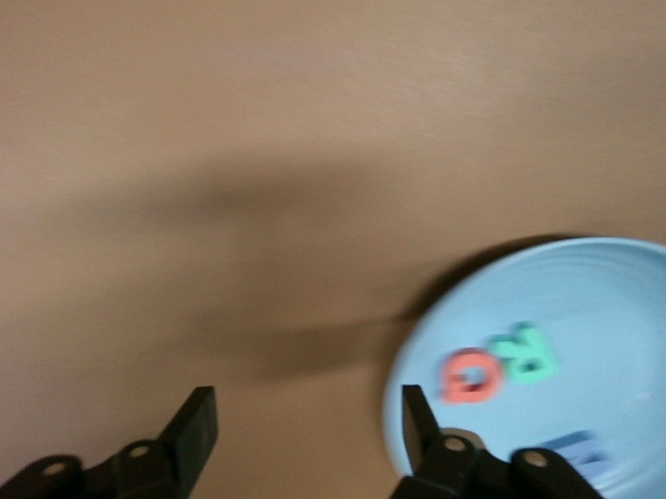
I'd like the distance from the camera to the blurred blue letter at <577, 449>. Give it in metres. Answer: 0.245
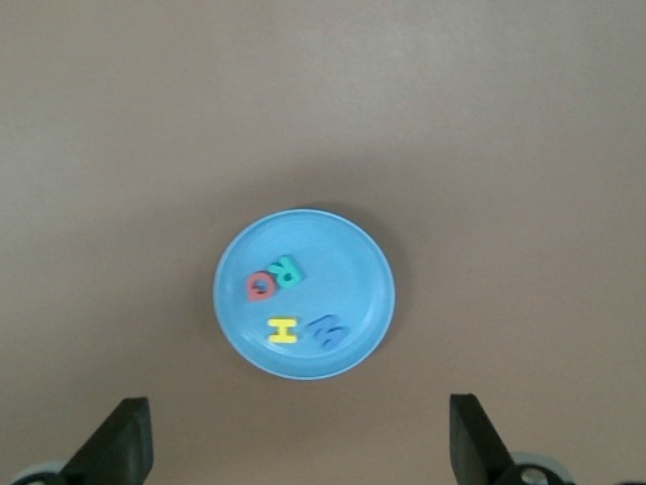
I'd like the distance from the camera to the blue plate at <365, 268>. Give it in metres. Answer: 0.567
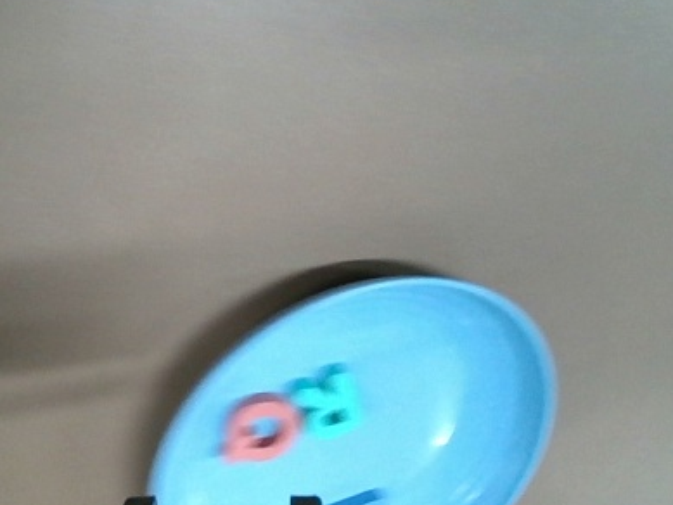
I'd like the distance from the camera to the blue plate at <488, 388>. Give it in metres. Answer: 0.336
